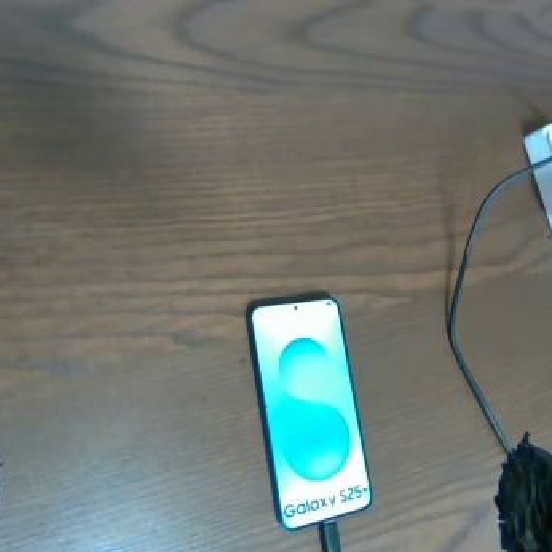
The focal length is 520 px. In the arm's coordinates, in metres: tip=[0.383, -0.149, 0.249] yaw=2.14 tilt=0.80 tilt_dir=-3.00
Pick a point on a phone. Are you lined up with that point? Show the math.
Phone: at (295, 324)
Where the gripper would land, going straight down: (87, 433)
Gap right in the picture ≈ 0.141 m
Gap up in the picture ≈ 0.079 m
Picture right, in the arm's axes = (cos(yaw), sin(yaw)) = (cos(2.14), sin(2.14)) = (-0.539, 0.842)
Picture up, in the arm's axes = (-sin(yaw), cos(yaw)) = (-0.842, -0.539)
Move = gap right × picture right + gap up × picture up = 0.141 × (-0.539, 0.842) + 0.079 × (-0.842, -0.539) = (-0.143, 0.076) m
Target = tip + move = (0.383, -0.149) + (-0.143, 0.076) = (0.240, -0.073) m
Length of the move = √((-0.143)² + 0.076²) = 0.162 m
Lined up (within 0.02 m)? 0.162 ≥ 0.02, so no
